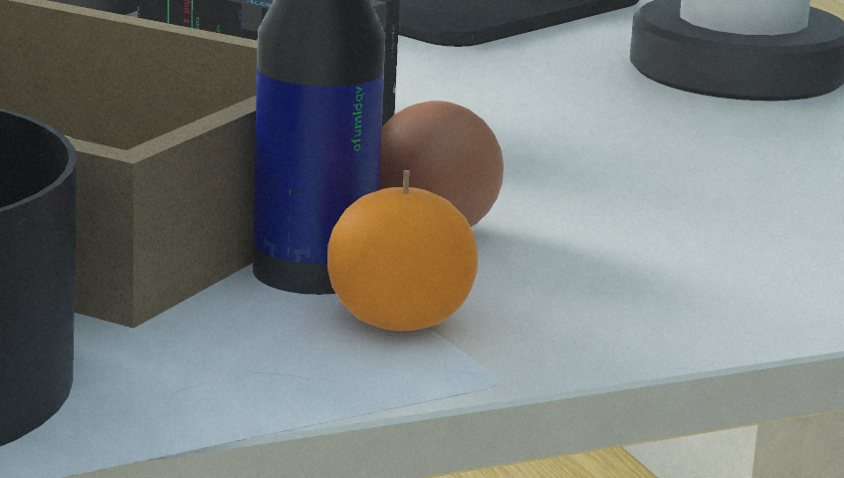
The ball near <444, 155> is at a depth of 985 millimeters.
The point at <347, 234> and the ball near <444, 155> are 113 millimeters apart.
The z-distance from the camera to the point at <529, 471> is 2899 millimeters.
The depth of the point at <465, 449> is 844 millimeters.
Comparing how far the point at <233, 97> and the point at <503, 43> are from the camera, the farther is the point at <503, 43>.
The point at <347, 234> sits 887 millimeters from the camera.
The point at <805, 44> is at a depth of 1274 millimeters.
